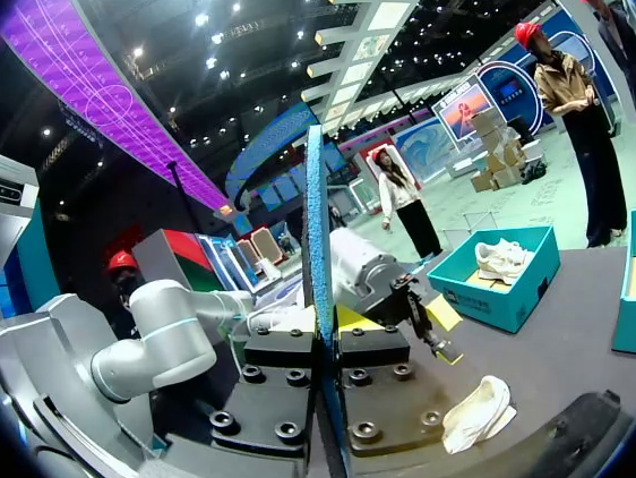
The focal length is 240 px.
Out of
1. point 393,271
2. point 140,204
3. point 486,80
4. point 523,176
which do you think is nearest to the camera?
point 393,271

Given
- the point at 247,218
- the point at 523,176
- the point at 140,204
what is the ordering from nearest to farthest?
the point at 523,176, the point at 140,204, the point at 247,218

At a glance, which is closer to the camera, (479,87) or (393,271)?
(393,271)

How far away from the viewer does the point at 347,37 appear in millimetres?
5061

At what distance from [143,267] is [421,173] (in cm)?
850.1

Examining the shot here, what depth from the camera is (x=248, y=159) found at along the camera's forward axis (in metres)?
7.36

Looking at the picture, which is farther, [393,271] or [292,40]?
[292,40]

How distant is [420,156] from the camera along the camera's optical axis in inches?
282.00

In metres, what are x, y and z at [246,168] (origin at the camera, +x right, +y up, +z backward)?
(-2.389, 2.298, -7.424)

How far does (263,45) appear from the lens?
15.069 ft

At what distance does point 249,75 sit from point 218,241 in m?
5.04

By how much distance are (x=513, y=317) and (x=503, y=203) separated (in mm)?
3495

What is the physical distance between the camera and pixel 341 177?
314.44 inches

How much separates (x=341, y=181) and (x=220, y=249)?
456.5 centimetres

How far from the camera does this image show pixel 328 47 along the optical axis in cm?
545.1

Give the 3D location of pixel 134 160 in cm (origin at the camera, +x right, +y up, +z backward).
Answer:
(-613.3, 241.9, -589.5)

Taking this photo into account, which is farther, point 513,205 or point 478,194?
point 478,194

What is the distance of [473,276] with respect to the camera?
77.7 cm

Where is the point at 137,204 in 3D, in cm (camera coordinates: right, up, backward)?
(-544.0, 89.6, -566.6)

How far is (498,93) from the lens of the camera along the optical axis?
4.23 metres

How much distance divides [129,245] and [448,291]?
7082 mm

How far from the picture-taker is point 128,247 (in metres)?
5.02

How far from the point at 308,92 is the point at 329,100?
847 mm
